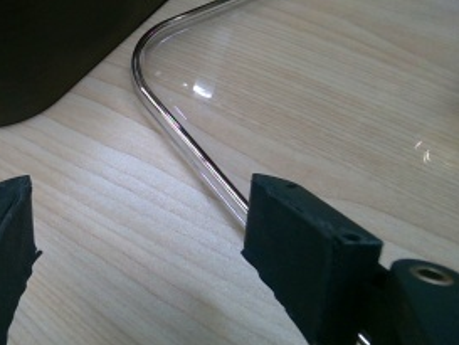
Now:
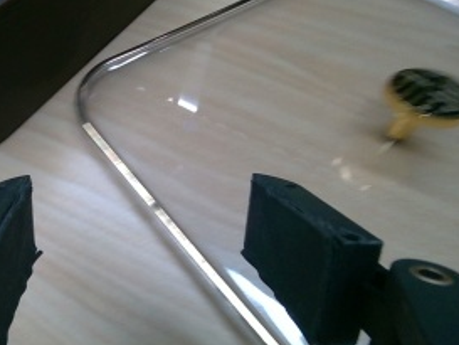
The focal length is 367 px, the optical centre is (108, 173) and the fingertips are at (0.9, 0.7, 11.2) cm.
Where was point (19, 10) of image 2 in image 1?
out of view
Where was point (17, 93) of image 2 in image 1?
[70, 53]
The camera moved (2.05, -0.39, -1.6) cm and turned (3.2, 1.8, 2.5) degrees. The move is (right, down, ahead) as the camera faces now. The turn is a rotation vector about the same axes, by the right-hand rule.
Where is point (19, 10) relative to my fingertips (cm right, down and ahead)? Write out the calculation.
Match in image 1: out of view, so can't triangulate
Depth ≈ 15.6 cm
Right of the camera = (x - centre x) * depth / focal length = (19 - 108) * 15.6 / 367 = -3.8 cm
Down from the camera = (y - centre y) * depth / focal length = (10 - 173) * 15.6 / 367 = -6.9 cm
From the fingertips = (right, down, depth) - fingertips = (-3.8, -6.9, 15.6) - (0.9, 0.7, 11.2) = (-4.7, -7.6, 4.4) cm
Would the fingertips close on that exact spot? no
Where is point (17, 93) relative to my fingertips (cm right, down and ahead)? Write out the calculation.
Match in image 1: (70, 53)
Lens distortion: small
Corrected for the turn = (70, 53) rotated by (-3.2, -1.8, -2.5) degrees = (54, 77)
Disparity in x = 54 - 17 = 37 px
Pixels from centre = 54 - 108 = -54 px
Depth = (focal length * move right - pixels from centre * move ahead) / disparity = (367 * 2.05 - (-54) * (-1.6)) / 37 = (752.35 - 86.4) / 37 = 665.95 / 37 = 18.0 cm
Right of the camera = (x - centre x) * depth / focal length = (17 - 108) * 18.0 / 367 = -4.5 cm
Down from the camera = (y - centre y) * depth / focal length = (93 - 173) * 18.0 / 367 = -3.9 cm
From the fingertips = (right, down, depth) - fingertips = (-4.5, -3.9, 18.0) - (0.9, 0.7, 11.2) = (-5.4, -4.6, 6.8) cm
Would the fingertips close on that exact spot? no
